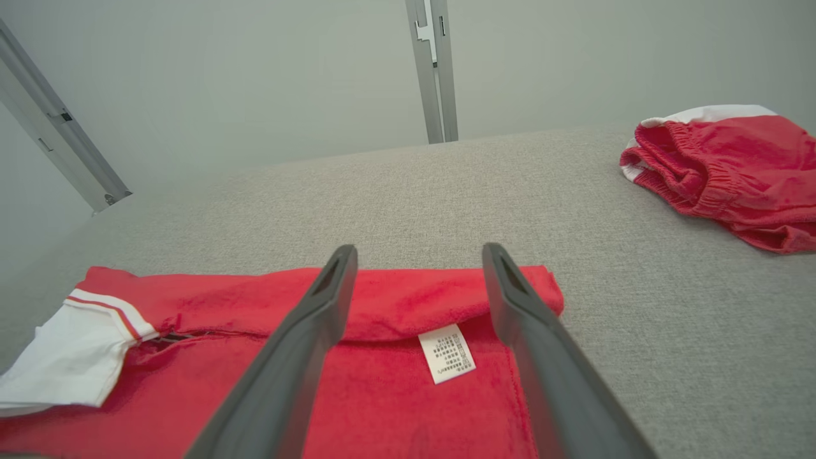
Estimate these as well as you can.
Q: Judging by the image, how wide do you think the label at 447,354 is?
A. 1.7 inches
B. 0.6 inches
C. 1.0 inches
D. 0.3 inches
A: C.
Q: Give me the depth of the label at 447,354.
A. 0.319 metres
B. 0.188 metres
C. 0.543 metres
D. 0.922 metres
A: B.
